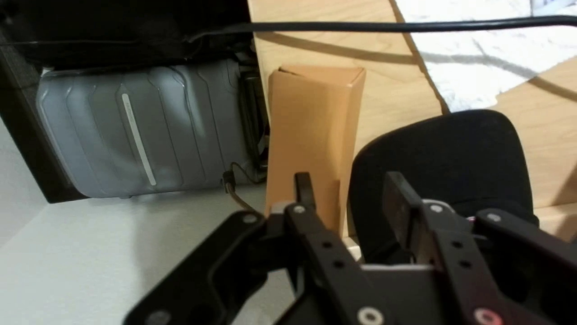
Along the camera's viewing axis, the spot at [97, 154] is 85.5 cm out.
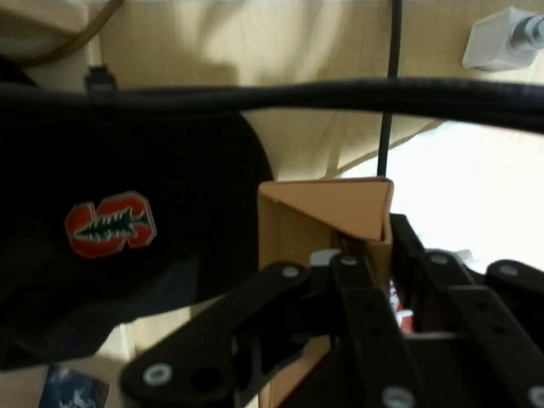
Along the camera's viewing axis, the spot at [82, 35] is 27.8 cm out.
